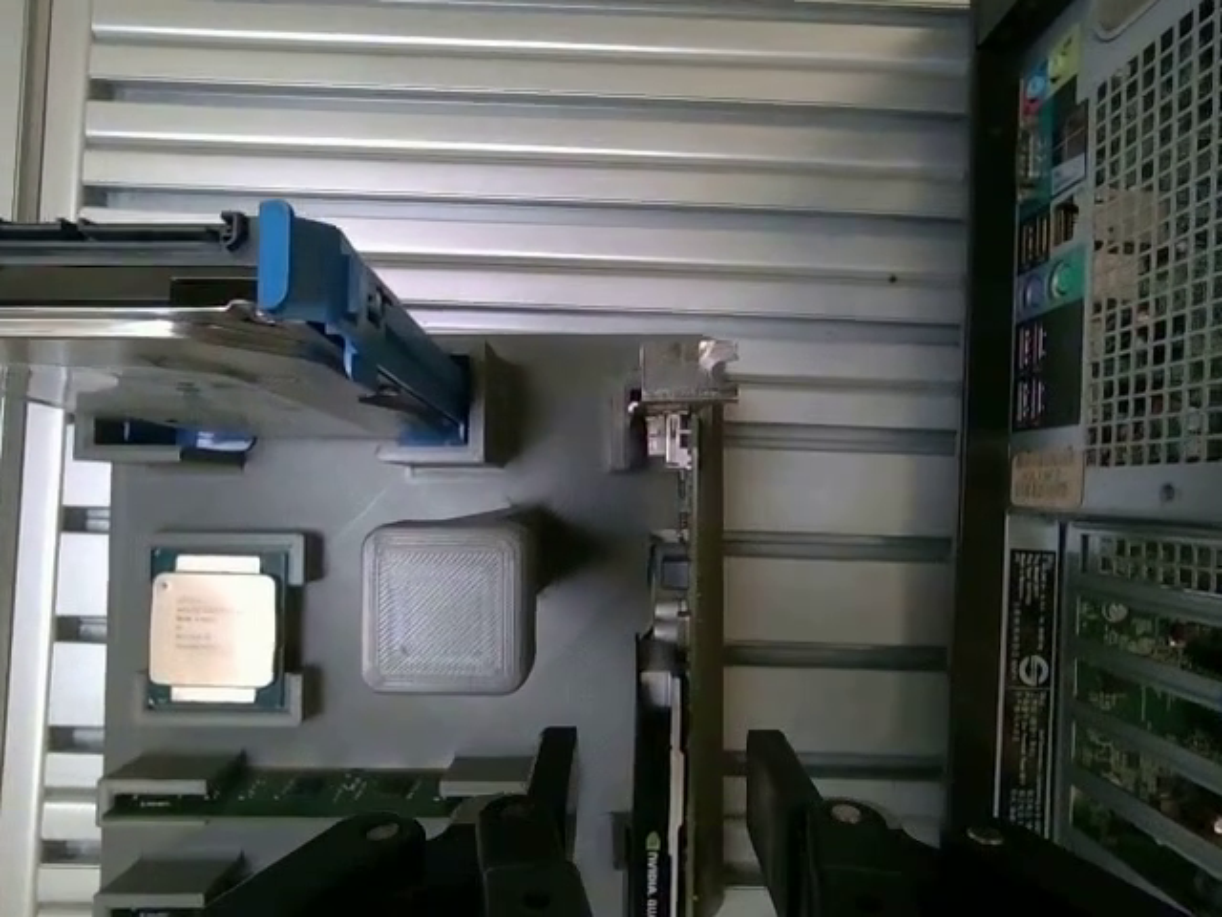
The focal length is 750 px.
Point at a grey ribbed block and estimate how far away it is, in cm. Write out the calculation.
Pixel: (449, 602)
Edges: (361, 604), (535, 604)
Span in pixels = 535 - 361 = 174 px
Physical span ≈ 2.9 cm
Distance from the camera = focal length * physical span / span in pixels = 750 * 2.9 / 174 = 12.5 cm
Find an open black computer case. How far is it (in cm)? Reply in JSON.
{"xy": [1098, 287], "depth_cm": 21.0}
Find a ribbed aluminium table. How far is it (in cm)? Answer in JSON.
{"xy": [514, 155], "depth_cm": 27.5}
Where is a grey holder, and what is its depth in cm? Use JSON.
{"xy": [571, 480], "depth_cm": 26.5}
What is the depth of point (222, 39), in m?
0.28
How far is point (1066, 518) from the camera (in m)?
0.24
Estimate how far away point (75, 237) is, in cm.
11.8
